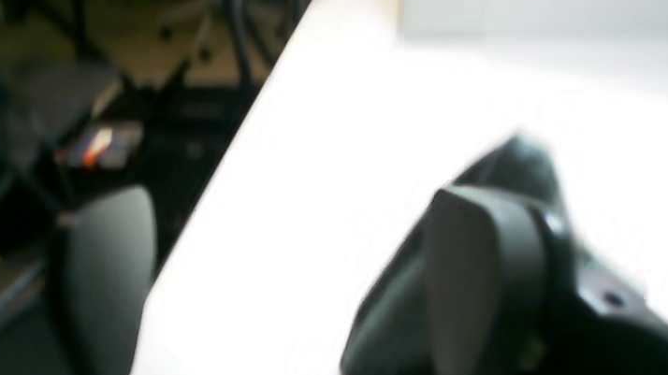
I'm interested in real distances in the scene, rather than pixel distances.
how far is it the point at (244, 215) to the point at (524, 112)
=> 0.344 meters
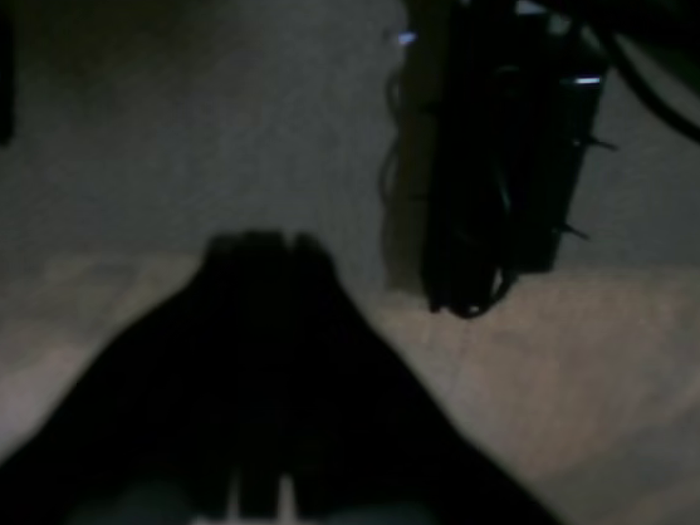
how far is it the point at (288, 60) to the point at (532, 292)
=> 0.374 meters
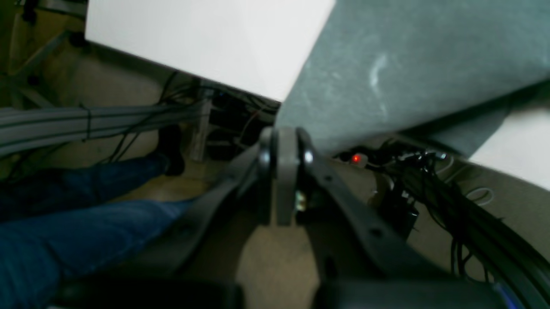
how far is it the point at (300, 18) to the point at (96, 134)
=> 0.555 meters
